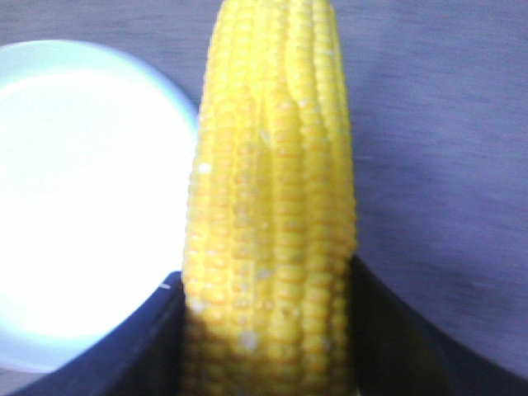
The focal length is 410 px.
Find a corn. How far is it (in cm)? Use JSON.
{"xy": [270, 243], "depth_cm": 9.3}
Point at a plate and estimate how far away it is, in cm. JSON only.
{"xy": [97, 129], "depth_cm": 24.4}
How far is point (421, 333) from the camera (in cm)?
7.9
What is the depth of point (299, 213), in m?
0.10
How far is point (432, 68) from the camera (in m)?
0.25
